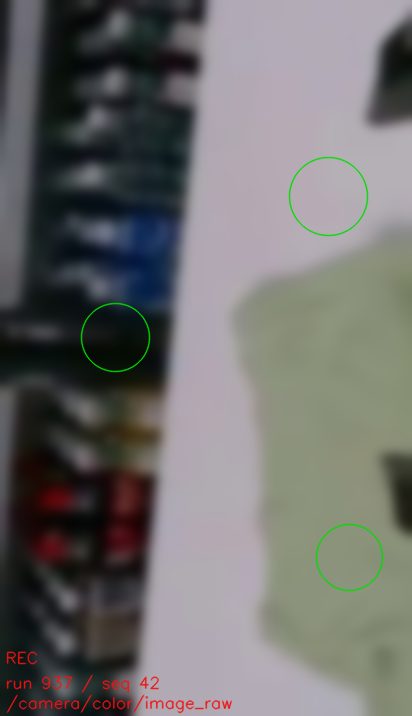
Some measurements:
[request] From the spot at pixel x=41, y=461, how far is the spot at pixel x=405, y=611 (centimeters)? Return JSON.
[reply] {"result_cm": 110.5}
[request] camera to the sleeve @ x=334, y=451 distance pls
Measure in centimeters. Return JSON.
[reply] {"result_cm": 36.8}
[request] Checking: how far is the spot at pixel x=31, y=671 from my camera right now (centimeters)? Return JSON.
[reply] {"result_cm": 147.0}
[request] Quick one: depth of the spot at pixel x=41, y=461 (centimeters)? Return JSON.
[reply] {"result_cm": 137.5}
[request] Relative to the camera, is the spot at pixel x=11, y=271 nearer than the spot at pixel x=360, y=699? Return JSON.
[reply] {"result": false}
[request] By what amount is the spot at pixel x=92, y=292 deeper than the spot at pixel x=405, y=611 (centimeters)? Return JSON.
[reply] {"result_cm": 90.1}
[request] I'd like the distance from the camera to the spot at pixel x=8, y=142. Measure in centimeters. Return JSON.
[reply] {"result_cm": 111.0}
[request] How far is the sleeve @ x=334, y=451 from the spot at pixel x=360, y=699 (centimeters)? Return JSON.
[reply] {"result_cm": 10.1}
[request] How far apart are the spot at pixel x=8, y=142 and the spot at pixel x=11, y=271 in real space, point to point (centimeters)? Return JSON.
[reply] {"result_cm": 17.3}
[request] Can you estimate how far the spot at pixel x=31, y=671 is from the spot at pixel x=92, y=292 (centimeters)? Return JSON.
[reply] {"result_cm": 68.9}
